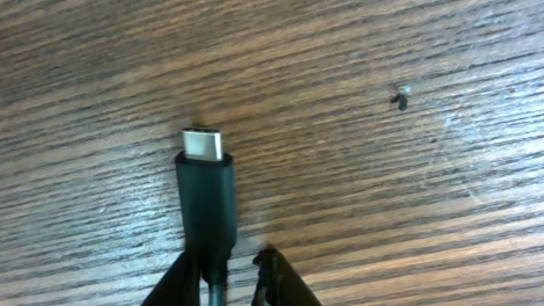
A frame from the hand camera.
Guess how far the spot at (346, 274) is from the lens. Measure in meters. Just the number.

0.101

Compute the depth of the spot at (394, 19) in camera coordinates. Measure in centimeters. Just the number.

7.0

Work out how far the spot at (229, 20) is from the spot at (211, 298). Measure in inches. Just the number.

2.7

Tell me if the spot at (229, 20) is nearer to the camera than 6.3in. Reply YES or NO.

YES

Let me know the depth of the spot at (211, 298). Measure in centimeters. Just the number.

9.8

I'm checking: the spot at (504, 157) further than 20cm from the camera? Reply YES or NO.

NO

